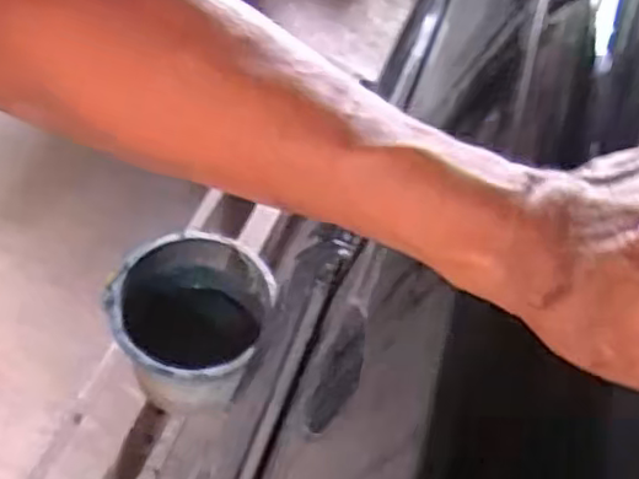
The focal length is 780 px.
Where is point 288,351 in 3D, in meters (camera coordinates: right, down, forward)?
(-0.033, 0.118, 0.821)

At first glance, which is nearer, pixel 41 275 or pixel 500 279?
pixel 500 279

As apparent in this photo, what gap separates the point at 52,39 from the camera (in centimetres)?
28.3

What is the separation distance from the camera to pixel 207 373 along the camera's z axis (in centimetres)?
116.2

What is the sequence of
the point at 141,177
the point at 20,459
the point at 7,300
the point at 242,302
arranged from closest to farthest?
the point at 242,302
the point at 20,459
the point at 7,300
the point at 141,177

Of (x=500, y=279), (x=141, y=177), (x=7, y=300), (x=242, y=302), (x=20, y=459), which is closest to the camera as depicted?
(x=500, y=279)

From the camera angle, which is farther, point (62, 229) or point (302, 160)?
point (62, 229)

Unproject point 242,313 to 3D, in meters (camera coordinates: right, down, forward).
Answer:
(-0.133, 0.129, 1.359)

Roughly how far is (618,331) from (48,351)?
5.263 feet

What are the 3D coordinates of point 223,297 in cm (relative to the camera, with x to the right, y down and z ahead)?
(-16.6, 10.1, 135.3)

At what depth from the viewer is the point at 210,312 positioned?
4.427 feet

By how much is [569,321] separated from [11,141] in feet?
5.87

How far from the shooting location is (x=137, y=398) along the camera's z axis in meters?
1.59

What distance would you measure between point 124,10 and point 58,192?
1.65 metres

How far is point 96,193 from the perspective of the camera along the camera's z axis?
186.4 centimetres

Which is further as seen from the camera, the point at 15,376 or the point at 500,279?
the point at 15,376

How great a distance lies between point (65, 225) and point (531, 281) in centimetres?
169.1

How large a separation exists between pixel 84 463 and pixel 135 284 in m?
0.49

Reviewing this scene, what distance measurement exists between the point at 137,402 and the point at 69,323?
261mm

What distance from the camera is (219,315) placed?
4.423 ft

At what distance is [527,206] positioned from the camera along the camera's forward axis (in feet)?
0.89

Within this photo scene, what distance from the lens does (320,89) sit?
28.6 cm

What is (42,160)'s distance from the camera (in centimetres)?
184.8
